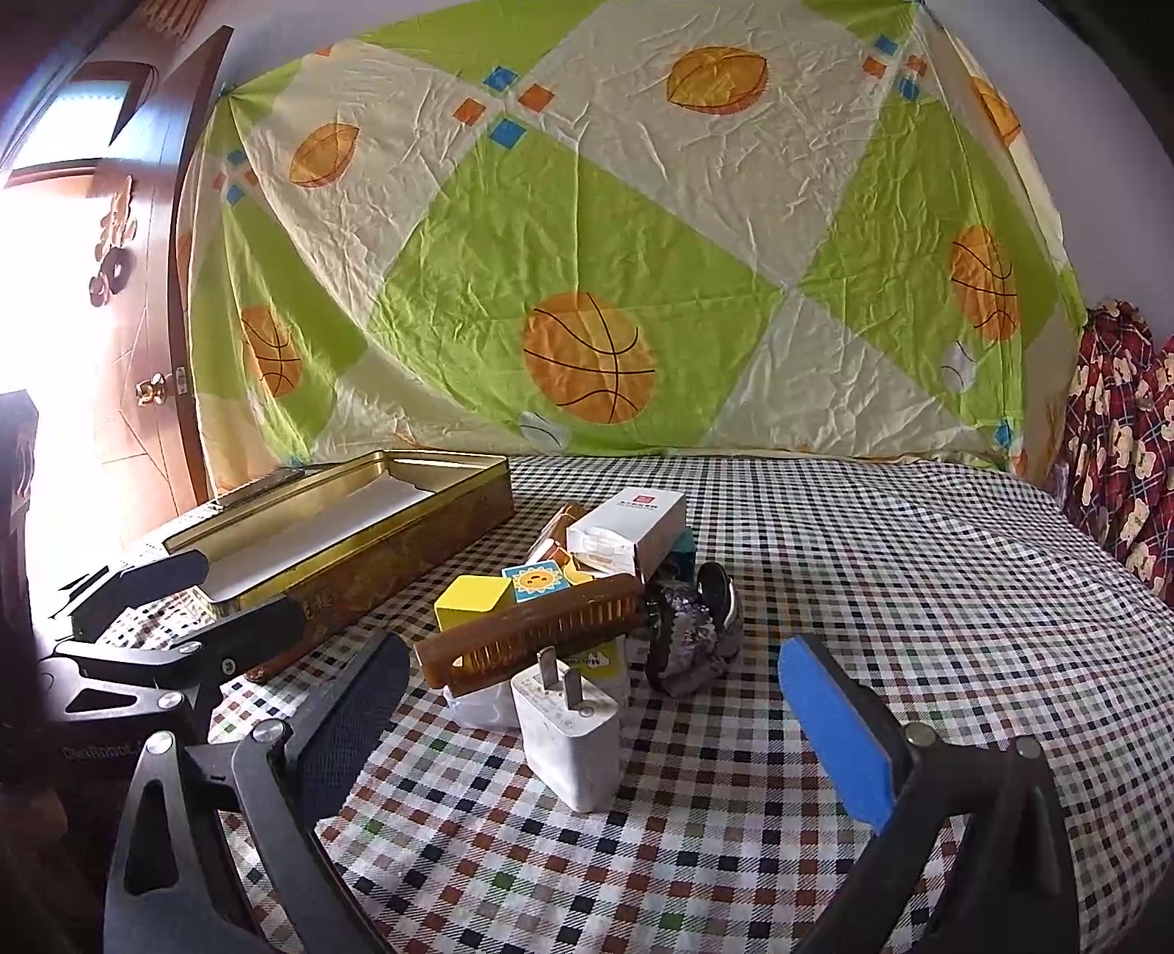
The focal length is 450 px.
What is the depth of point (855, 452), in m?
0.49
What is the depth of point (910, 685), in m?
0.17
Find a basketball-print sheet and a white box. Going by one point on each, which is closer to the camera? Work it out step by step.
Basketball-print sheet: at (511, 227), depth ≈ 45.6 cm
White box: at (629, 534), depth ≈ 22.5 cm
Compare the depths: 22.5 < 45.6
Closer: white box
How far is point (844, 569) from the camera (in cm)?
28.2
